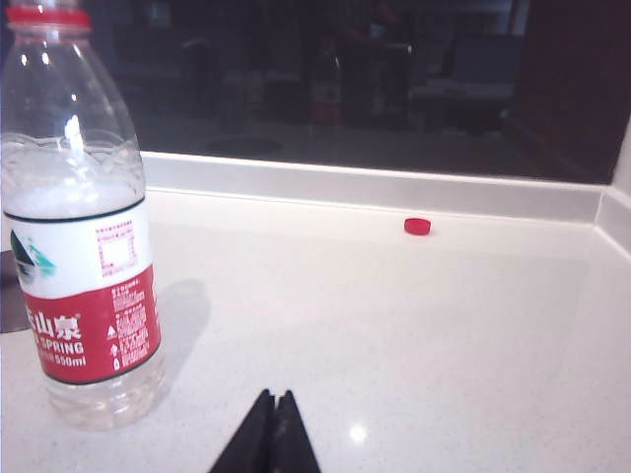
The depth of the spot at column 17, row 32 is 19.1 centimeters.
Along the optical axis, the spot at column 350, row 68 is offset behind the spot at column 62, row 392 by 36.8 centimeters.
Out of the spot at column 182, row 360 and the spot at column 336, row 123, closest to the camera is the spot at column 182, row 360.
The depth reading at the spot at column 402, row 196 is 64.7 centimeters.
